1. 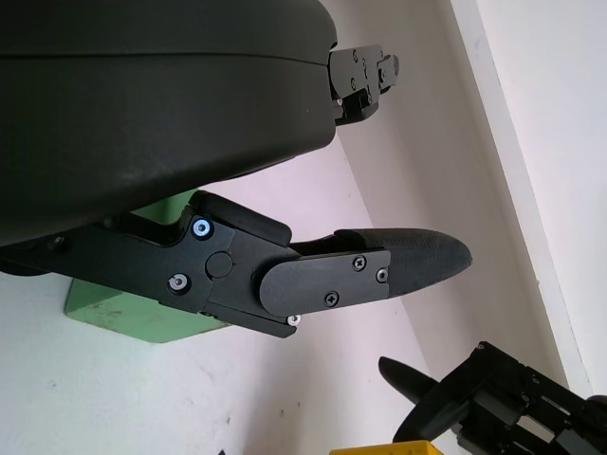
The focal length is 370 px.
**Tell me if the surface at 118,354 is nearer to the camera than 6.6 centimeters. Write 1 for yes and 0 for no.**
0

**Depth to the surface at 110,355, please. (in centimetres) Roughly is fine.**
Approximately 13 centimeters

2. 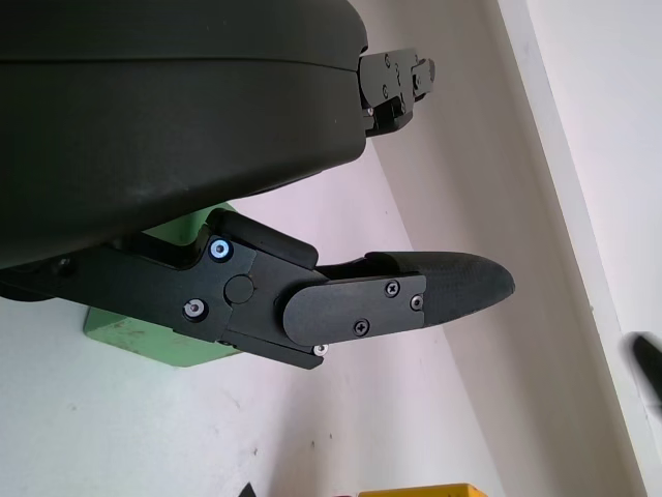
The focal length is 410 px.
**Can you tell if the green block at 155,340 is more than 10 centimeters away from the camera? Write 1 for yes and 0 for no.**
1

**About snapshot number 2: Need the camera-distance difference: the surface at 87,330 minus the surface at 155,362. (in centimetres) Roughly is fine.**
Approximately -2 centimeters

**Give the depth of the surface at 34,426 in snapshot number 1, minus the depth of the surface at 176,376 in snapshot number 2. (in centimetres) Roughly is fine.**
-4 centimeters

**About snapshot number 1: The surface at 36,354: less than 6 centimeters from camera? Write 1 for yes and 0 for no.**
0

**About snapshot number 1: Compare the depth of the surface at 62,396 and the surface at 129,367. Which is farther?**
The surface at 129,367

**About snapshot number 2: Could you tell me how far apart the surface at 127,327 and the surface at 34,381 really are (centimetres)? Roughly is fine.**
Approximately 3 centimeters

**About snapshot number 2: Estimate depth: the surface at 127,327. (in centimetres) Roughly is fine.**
Approximately 12 centimeters

